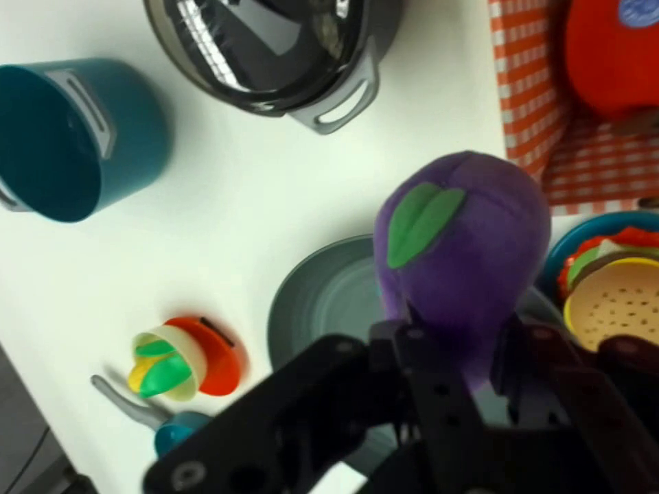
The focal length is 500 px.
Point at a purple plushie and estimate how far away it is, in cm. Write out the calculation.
Pixel: (476, 233)
Edge pixels: (421, 321), (498, 158)
Span in pixels = sqrt((498 - 421)^2 + (321 - 158)^2) = 180 px
Actual span ≈ 5.0 cm
Depth = focal length * actual span / span in pixels = 500 * 5.0 / 180 = 13.9 cm
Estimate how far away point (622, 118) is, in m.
0.238
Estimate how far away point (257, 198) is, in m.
0.407
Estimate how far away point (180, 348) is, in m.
0.461
